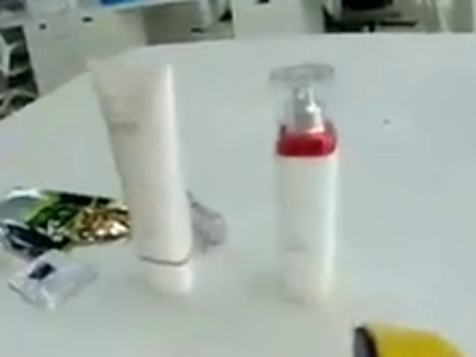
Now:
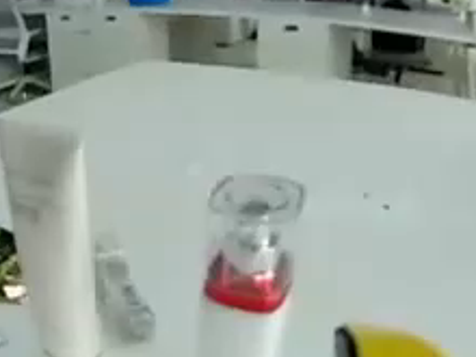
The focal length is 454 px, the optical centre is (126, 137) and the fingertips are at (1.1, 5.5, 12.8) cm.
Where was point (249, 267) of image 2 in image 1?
[306, 126]
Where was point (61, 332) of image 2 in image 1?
[159, 234]
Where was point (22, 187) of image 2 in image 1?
[120, 107]
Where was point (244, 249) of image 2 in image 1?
[300, 110]
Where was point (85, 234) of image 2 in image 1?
[174, 146]
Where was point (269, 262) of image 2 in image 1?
[319, 119]
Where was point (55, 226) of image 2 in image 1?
[148, 141]
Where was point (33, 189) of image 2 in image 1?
[129, 108]
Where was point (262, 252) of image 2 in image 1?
[313, 110]
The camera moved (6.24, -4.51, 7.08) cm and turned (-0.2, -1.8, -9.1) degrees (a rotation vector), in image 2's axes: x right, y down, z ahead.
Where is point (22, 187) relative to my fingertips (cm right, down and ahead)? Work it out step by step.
In image 1: (120, 107)
Lens distortion: small
With the camera's turn undone = (120, 107) rotated by (0.2, 1.8, 9.1) degrees = (139, 106)
Parallax in x = 139 - 22 = 117 px
Pixels from centre = 139 - 126 = 13 px
Depth = (focal length * move right - pixels from centre * move ahead) / parallax = (454 * 6.24 - 13 * 7.08) / 117 = (2832.96 - 92.04) / 117 = 2740.92 / 117 = 23.4 cm
Right of the camera = (x - centre x) * depth / focal length = (22 - 126) * 23.4 / 454 = -5.4 cm
Down from the camera = (y - centre y) * depth / focal length = (187 - 137) * 23.4 / 454 = 2.6 cm
From the fingertips = (right, down, depth) - fingertips = (-5.4, 2.6, 23.4) - (1.1, 5.5, 12.8) = (-6.5, -2.9, 10.6) cm
Would closing now pinch that exact spot? no
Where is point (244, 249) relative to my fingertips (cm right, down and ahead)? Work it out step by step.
In image 1: (300, 110)
Lens distortion: small
With the camera's turn undone = (300, 110) rotated by (0.2, 1.8, 9.1) degrees = (319, 137)
Parallax in y = 137 - 249 = -112 px
Pixels from centre = 137 - 137 = 0 px
Depth = (focal length * move down - pixels from centre * move ahead) / parallax = (454 * (-4.51) - 0 * 7.08) / (-112) = (-2047.54 - 0) / (-112) = -2047.54 / (-112) = 18.3 cm
Right of the camera ~ 5.0 cm
Down from the camera ~ 4.7 cm
From the fingertips = (right, down, depth) - fingertips = (5.0, 4.7, 18.3) - (1.1, 5.5, 12.8) = (3.9, -0.8, 5.5) cm
Would closing now pinch that exact spot? no
